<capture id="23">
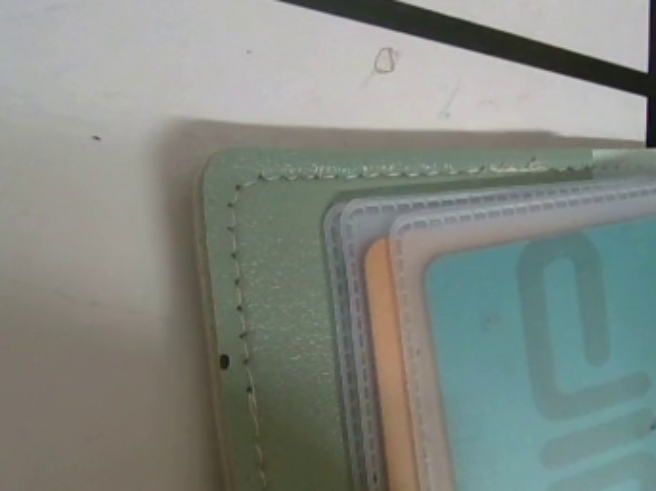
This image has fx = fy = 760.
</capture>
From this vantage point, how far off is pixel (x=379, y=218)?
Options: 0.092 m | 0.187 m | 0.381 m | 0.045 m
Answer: 0.092 m
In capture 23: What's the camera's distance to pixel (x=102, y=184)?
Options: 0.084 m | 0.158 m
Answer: 0.084 m
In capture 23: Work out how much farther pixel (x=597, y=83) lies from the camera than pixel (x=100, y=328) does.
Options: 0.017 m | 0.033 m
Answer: 0.033 m
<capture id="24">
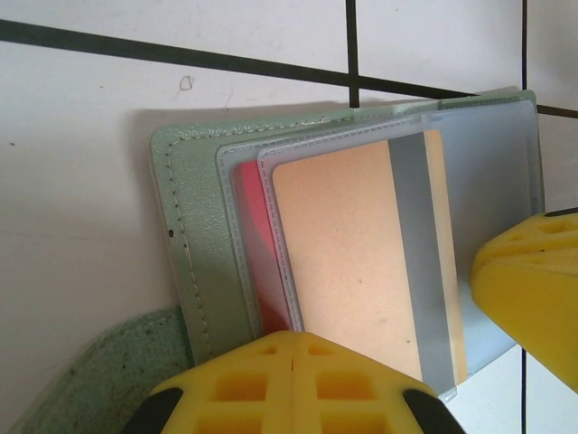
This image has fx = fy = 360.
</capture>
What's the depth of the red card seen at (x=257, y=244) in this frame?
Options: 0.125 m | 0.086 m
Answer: 0.086 m
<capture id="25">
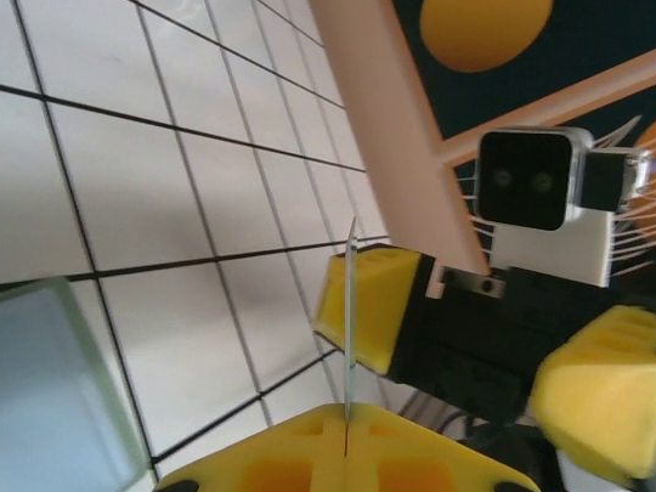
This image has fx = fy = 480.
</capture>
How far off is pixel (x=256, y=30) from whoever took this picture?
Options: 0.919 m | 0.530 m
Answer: 0.530 m
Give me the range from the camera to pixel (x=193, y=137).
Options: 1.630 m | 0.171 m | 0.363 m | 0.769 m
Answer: 0.363 m
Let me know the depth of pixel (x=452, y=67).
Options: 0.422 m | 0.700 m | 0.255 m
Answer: 0.700 m
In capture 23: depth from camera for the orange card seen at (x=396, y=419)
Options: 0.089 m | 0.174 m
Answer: 0.089 m
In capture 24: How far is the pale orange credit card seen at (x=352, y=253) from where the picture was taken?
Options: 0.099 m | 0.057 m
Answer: 0.099 m
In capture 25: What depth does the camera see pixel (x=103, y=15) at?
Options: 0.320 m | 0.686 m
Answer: 0.320 m
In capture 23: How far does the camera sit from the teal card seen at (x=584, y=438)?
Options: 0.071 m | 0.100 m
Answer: 0.100 m
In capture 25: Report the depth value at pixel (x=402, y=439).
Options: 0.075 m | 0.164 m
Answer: 0.075 m
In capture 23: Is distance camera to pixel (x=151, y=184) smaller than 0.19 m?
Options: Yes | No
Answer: Yes
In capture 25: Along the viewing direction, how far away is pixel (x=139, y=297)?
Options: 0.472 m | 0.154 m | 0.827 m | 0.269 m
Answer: 0.269 m
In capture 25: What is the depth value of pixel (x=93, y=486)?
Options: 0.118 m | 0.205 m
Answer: 0.205 m
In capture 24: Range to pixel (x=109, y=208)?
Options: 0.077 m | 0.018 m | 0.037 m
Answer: 0.077 m
